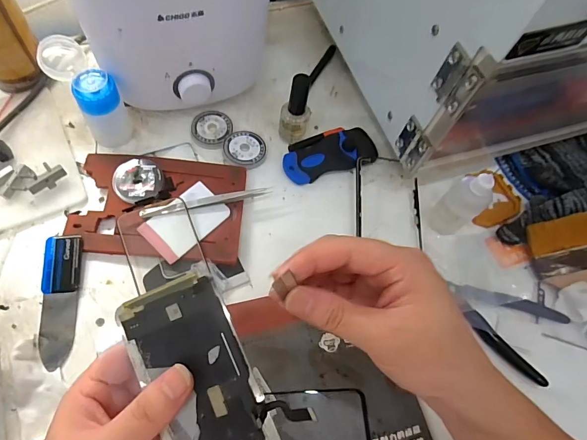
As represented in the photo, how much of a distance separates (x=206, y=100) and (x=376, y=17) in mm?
186

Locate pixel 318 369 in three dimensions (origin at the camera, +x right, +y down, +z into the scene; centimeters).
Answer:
(2.0, 12.9, 31.8)

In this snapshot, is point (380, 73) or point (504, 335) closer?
point (504, 335)

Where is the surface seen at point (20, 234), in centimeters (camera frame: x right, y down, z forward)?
(-26.7, 1.4, 34.1)

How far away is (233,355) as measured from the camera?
0.197 metres

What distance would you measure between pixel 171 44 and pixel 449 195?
0.292 metres

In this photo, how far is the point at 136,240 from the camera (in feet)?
1.117

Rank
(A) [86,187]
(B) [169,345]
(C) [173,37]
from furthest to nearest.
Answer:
(A) [86,187]
(C) [173,37]
(B) [169,345]

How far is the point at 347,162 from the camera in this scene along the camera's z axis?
418 millimetres

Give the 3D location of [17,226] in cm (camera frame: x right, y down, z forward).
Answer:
(-27.1, 0.6, 34.2)

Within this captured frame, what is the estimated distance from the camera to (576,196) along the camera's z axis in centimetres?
40.3

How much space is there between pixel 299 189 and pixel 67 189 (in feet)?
0.788

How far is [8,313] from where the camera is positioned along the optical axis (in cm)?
30.9

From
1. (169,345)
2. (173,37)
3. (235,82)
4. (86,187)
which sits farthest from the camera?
(235,82)

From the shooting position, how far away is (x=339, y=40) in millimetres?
463

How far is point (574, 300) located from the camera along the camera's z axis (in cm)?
37.1

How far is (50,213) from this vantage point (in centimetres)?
35.1

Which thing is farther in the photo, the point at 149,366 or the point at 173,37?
the point at 173,37

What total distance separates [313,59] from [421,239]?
10.53 inches

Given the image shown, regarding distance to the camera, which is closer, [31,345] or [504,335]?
[31,345]

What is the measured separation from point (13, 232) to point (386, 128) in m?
0.392

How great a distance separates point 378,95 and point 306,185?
121mm

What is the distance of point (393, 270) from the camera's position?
21.7 centimetres
